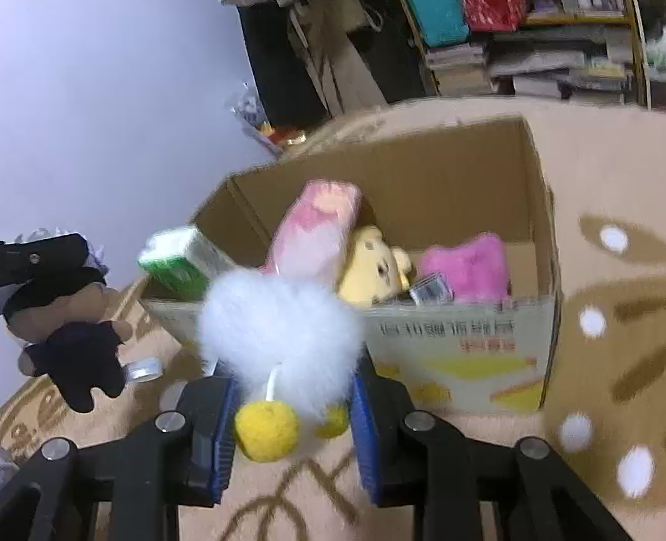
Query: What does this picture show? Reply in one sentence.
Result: A black robotic gripper holds a fluffy white item with yellow pompoms in front of an open cardboard box containing soft toys.
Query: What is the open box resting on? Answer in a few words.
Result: A beige and brown patterned blanket
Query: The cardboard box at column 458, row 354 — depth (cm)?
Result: 16.3 cm
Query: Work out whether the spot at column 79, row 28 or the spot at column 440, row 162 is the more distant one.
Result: the spot at column 79, row 28
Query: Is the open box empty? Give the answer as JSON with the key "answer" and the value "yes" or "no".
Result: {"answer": "no"}
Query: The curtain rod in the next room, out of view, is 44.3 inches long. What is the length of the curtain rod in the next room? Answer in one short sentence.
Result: The curtain rod is 44.3 inches long.
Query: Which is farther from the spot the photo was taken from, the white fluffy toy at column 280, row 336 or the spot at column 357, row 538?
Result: the spot at column 357, row 538
